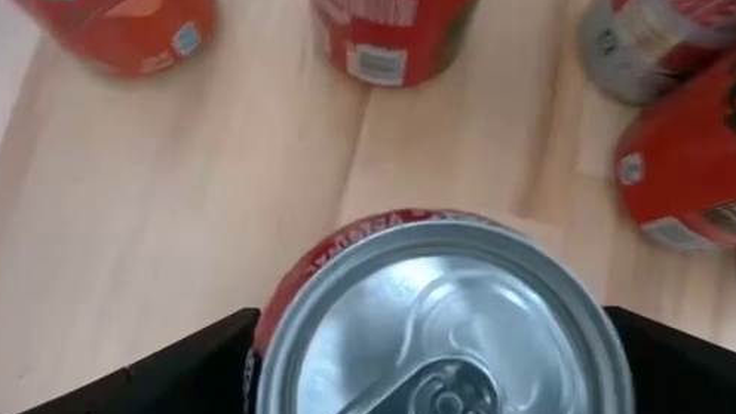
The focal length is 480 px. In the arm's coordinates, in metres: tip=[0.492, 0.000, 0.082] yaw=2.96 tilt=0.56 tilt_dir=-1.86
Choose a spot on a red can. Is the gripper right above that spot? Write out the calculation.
Red can: at (437, 365)
Going straight down, the gripper lands at: (436, 325)
Error right in the image ≈ -0.005 m
Error up in the image ≈ -0.008 m
Image right, in the arm's axes = (cos(yaw), sin(yaw)) = (cos(2.96), sin(2.96)) = (-0.984, 0.181)
Image up, in the arm's axes = (-sin(yaw), cos(yaw)) = (-0.181, -0.984)
Move = error right · image right + error up · image up = -0.005 · (-0.984, 0.181) + (-0.008) · (-0.181, -0.984) = (0.006, 0.007) m
Goal = tip + move = (0.492, 0.000) + (0.006, 0.007) = (0.498, 0.007) m
Length of the move = √(0.006² + 0.007²) = 0.009 m
Lined up (within 0.02 m)? 0.009 < 0.02, so yes
